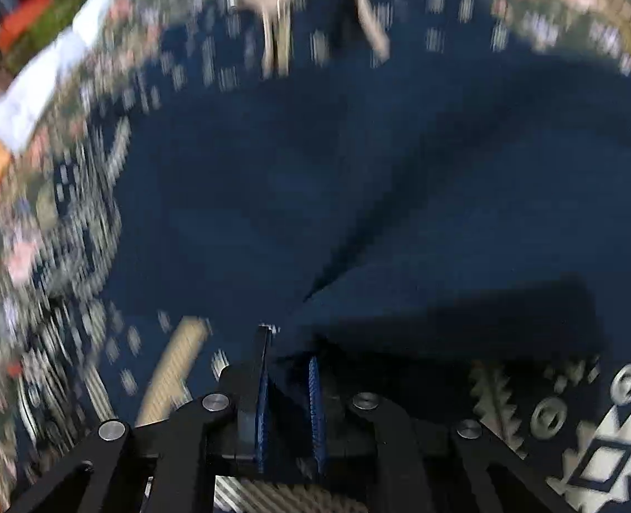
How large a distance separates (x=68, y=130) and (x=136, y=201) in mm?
225

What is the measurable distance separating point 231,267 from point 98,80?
0.346 meters

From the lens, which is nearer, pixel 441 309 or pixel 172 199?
pixel 441 309

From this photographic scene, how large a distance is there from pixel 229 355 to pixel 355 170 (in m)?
0.089

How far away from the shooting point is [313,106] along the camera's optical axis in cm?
14.7

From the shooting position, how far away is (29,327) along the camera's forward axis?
0.230 m

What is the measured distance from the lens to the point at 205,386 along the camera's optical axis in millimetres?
127

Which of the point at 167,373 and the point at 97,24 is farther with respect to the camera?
the point at 97,24

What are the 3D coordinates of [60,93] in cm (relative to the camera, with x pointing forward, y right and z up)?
(36.2, -38.2, 24.6)

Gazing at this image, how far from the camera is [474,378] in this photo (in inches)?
3.77

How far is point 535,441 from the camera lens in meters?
0.077

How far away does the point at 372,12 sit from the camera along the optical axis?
14.0cm

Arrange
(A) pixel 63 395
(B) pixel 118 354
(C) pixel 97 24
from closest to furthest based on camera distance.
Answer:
(B) pixel 118 354 < (A) pixel 63 395 < (C) pixel 97 24

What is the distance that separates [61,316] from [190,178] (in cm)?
17.5

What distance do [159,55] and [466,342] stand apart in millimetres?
266

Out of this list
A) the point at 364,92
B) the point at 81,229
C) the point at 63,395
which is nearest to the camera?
the point at 364,92

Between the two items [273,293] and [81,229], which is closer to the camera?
[273,293]

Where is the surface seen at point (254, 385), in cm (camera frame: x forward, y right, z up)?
(8.2, -1.5, -3.3)

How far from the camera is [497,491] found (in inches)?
1.96

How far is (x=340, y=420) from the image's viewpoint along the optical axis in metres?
0.073

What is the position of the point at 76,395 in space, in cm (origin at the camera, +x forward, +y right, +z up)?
(17.5, -16.0, -9.7)

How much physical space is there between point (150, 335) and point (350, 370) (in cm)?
11.6

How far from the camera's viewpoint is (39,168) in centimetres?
29.2
